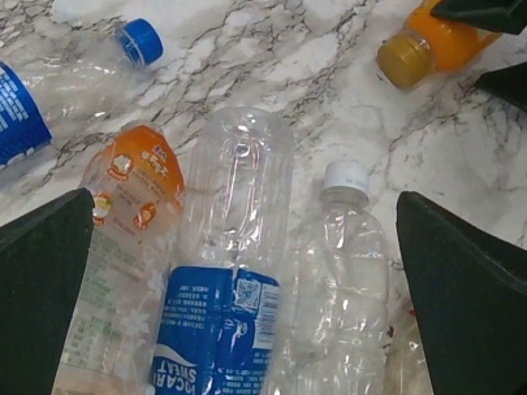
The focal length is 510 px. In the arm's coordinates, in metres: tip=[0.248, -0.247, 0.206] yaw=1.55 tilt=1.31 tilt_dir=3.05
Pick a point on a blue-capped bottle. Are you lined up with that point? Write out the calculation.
Blue-capped bottle: pixel (215, 346)
Going straight down, the gripper lands at: (187, 277)
Error right in the picture ~ 0.015 m
Error up in the picture ~ -0.035 m
Picture right, in the arm's axes = (cos(yaw), sin(yaw)) = (cos(1.55), sin(1.55)) = (0.021, 1.000)
Picture up, in the arm's axes = (-sin(yaw), cos(yaw)) = (-1.000, 0.021)
Move = error right * picture right + error up * picture up = 0.015 * (0.021, 1.000) + (-0.035) * (-1.000, 0.021) = (0.035, 0.014) m
Goal = tip + move = (0.248, -0.247) + (0.035, 0.014) = (0.283, -0.233) m
Distance to move = sqrt(0.035**2 + 0.014**2) = 0.038 m
Lined up (within 0.02 m)? 0.038 >= 0.02, so no
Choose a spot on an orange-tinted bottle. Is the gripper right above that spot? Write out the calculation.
Orange-tinted bottle: pixel (432, 44)
Going straight down, the gripper lands at: (187, 277)
Error right in the picture ~ 0.172 m
Error up in the picture ~ 0.178 m
Picture right, in the arm's axes = (cos(yaw), sin(yaw)) = (cos(1.55), sin(1.55)) = (0.021, 1.000)
Picture up, in the arm's axes = (-sin(yaw), cos(yaw)) = (-1.000, 0.021)
Move = error right * picture right + error up * picture up = 0.172 * (0.021, 1.000) + 0.178 * (-1.000, 0.021) = (-0.174, 0.176) m
Goal = tip + move = (0.248, -0.247) + (-0.174, 0.176) = (0.074, -0.071) m
Distance to move = sqrt((-0.174)**2 + 0.176**2) = 0.247 m
Lined up (within 0.02 m)? 0.247 >= 0.02, so no
